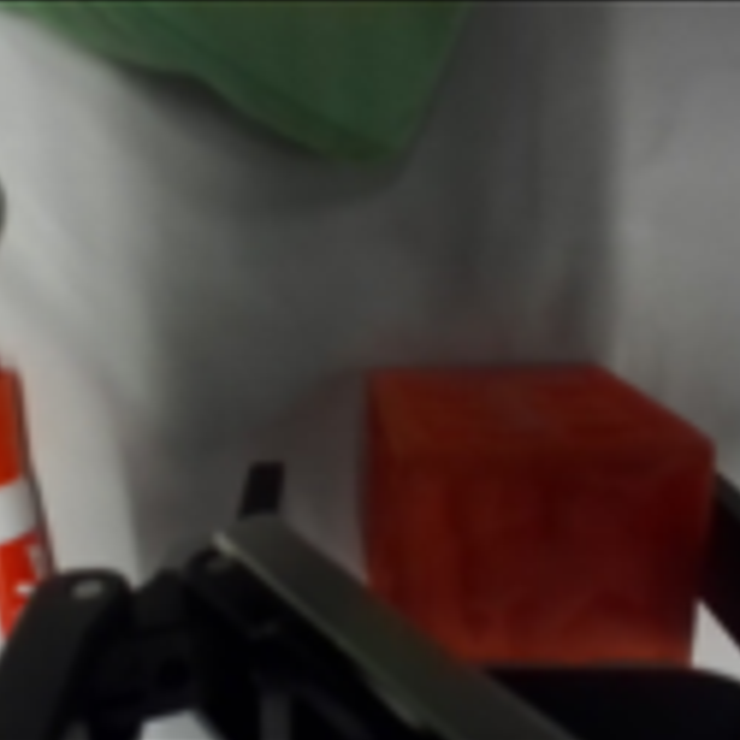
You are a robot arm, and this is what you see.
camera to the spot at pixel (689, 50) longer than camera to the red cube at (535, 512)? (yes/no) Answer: yes
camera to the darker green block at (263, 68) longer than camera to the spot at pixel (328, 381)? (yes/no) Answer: no
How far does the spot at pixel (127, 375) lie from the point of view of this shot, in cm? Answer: 16.1 centimetres
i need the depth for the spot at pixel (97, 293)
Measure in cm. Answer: 15.6 centimetres
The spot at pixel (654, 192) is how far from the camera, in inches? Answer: 6.3 inches
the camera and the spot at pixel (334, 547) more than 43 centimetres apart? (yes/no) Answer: no
